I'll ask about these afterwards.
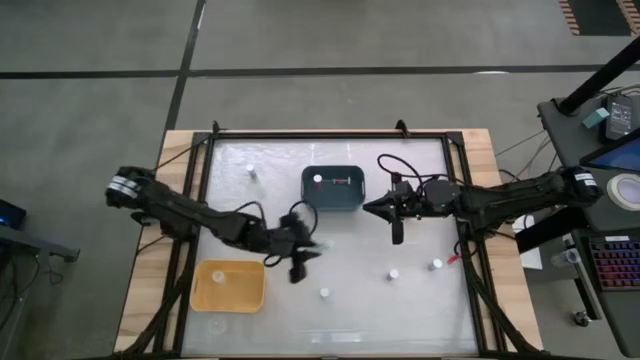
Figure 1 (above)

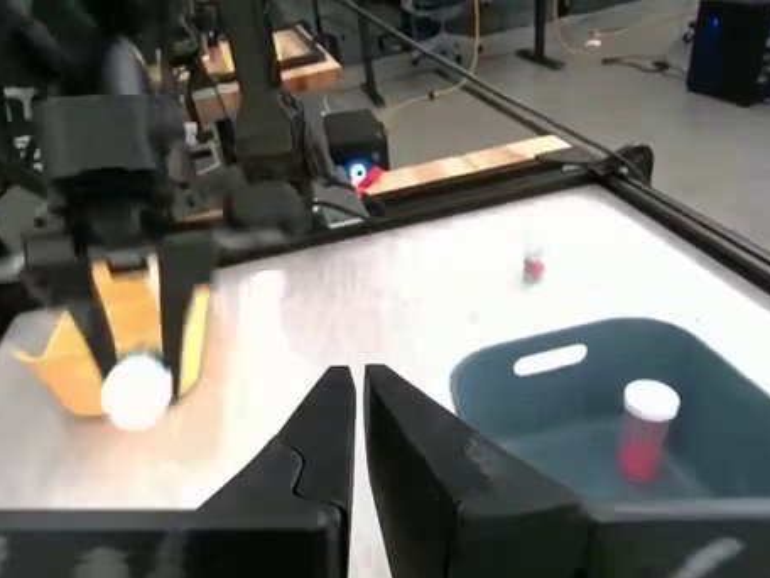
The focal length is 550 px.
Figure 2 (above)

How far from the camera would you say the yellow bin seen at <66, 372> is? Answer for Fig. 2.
approx. 16.8 in
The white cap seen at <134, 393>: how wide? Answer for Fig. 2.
approx. 1.2 in
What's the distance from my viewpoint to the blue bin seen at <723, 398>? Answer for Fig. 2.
approx. 11.5 in
